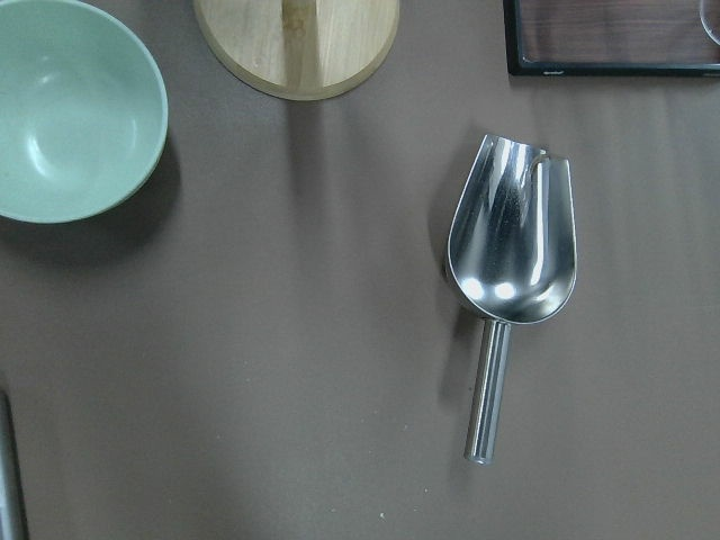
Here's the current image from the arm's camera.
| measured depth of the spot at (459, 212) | 0.365 meters. |
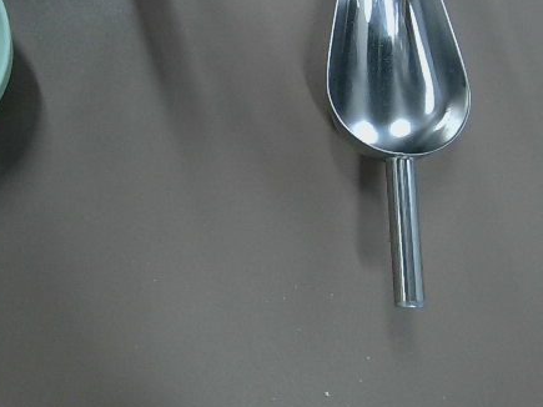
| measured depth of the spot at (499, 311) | 0.419 meters. |
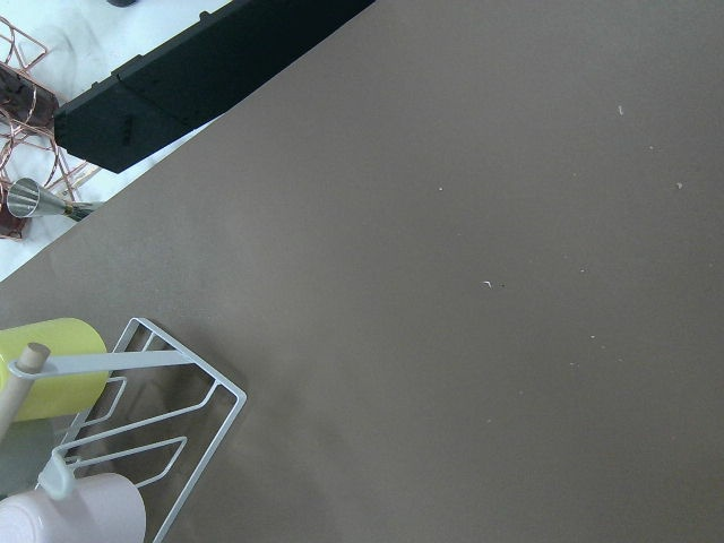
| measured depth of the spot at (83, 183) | 0.648 meters. |
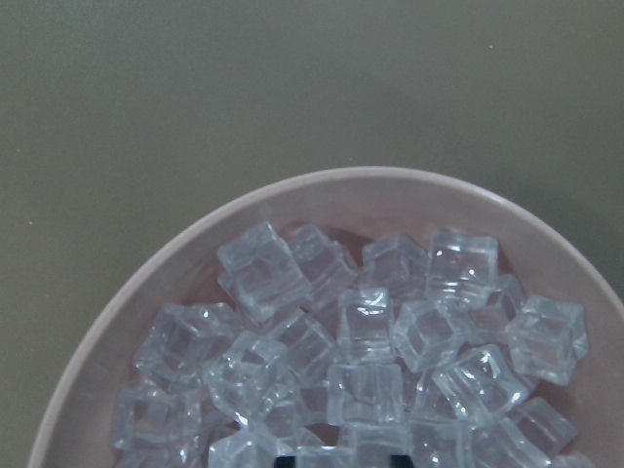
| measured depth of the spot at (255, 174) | 0.239 meters. |
